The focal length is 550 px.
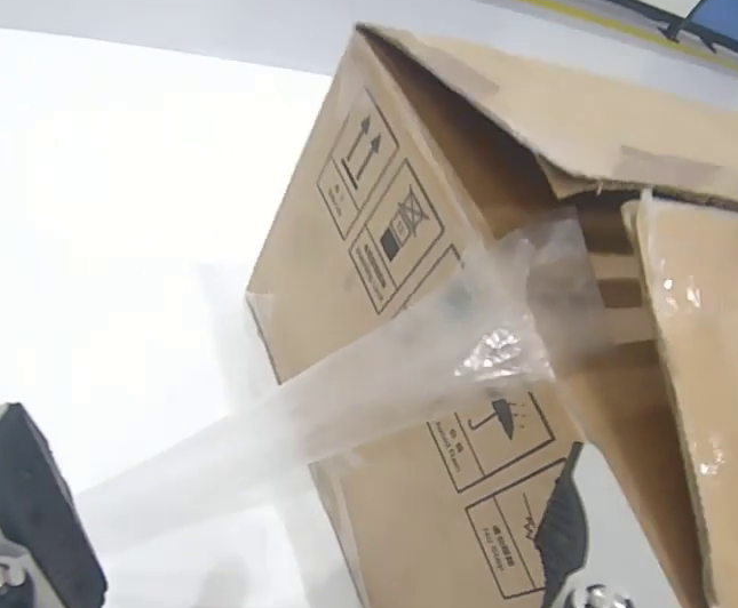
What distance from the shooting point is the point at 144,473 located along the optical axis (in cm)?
23.8

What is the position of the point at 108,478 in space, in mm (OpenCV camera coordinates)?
(-123, 80, 236)

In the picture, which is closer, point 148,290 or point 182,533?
point 182,533

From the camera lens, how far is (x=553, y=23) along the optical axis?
3.07 metres

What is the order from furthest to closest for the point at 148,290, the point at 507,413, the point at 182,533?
the point at 148,290, the point at 182,533, the point at 507,413

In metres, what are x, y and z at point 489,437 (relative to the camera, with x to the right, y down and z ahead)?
(0.041, 0.045, 0.187)

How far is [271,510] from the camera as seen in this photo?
0.26m

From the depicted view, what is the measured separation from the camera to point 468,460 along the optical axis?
195 millimetres

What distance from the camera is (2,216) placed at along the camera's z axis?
29.9cm

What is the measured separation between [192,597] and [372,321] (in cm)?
14.7

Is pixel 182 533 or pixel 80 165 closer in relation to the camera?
pixel 182 533

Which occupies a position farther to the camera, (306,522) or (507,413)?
(306,522)

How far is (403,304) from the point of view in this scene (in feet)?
0.72

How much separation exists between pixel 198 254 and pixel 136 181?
6.7 cm

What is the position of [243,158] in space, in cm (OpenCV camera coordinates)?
(-9.2, -10.5, 41.8)

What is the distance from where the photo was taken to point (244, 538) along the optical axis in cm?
24.6

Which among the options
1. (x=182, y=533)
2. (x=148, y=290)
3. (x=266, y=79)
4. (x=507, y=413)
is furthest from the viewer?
(x=266, y=79)

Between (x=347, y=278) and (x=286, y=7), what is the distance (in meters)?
1.98

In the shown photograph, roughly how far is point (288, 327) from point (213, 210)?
123 millimetres

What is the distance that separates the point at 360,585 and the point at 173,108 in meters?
0.35

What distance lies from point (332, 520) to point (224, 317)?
0.446 feet

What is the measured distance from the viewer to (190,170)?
1.269ft

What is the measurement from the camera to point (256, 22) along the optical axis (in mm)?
1829
